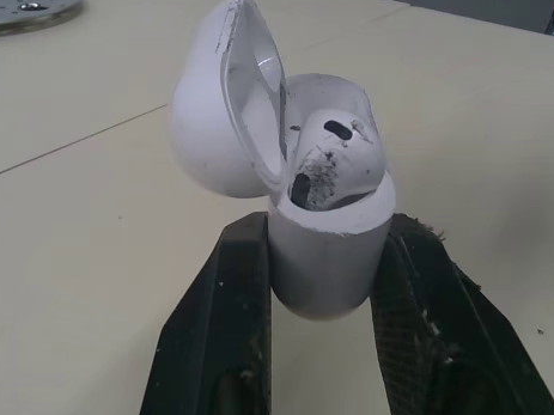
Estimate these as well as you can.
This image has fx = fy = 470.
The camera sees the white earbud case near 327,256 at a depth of 7.2 cm.
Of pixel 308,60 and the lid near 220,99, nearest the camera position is the lid near 220,99.
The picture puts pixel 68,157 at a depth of 23.8 cm.
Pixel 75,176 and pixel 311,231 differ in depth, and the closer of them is pixel 311,231.
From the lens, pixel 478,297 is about 6.8 cm away.
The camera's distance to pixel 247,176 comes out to 6.7 cm.
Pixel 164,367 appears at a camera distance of 6.2 cm.
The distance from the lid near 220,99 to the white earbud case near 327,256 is 2.8 cm.
